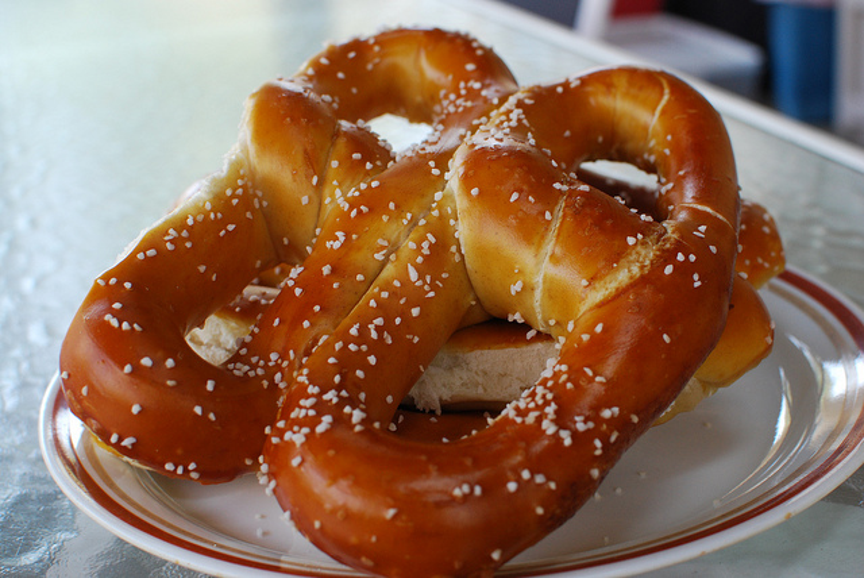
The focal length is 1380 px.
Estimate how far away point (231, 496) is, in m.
0.304
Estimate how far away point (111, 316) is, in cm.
29.8
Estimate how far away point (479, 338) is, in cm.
32.7
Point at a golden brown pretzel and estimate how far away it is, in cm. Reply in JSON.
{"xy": [536, 280], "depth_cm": 30.6}
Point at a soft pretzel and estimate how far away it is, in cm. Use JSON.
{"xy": [528, 353], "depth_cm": 32.3}
